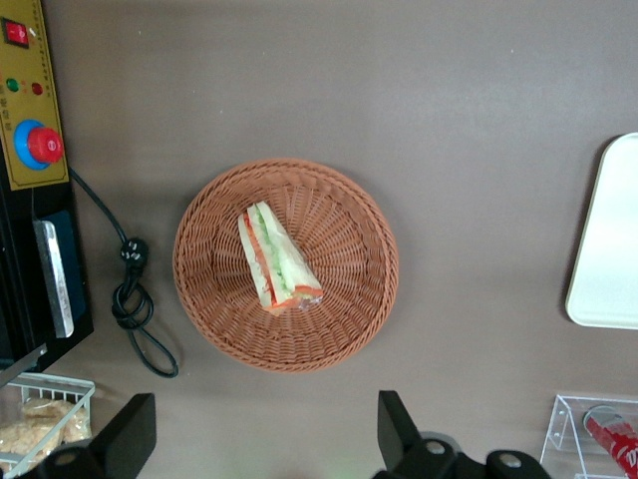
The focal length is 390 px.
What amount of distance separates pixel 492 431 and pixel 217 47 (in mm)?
690

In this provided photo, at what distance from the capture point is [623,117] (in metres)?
0.482

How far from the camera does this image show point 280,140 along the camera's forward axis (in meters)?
0.510

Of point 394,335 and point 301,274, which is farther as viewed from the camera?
point 394,335

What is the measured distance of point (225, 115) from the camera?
50.5 centimetres

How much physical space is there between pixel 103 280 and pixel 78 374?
176mm

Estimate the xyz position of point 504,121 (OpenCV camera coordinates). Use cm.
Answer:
(23.3, -15.7, 49.0)

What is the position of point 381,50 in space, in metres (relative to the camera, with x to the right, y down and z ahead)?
(0.074, -0.240, 0.476)

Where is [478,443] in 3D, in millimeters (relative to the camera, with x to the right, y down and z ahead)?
(253, 320, 618)

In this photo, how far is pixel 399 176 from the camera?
0.514 metres

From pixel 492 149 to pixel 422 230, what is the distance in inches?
5.41

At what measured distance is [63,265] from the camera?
19.79 inches

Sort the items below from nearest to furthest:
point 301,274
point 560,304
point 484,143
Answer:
point 301,274
point 484,143
point 560,304

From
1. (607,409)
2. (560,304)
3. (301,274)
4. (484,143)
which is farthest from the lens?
(607,409)

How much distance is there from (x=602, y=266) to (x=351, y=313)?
351 mm

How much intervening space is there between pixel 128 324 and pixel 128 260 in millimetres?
104

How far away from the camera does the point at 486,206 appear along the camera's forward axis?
20.43 inches

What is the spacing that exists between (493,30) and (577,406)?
55.5 centimetres

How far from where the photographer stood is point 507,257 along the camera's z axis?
536 millimetres

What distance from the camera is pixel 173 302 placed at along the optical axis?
57.9 cm

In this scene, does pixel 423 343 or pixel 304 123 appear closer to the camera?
pixel 304 123

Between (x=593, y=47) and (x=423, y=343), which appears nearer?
(x=593, y=47)

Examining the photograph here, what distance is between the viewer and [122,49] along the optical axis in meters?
0.491
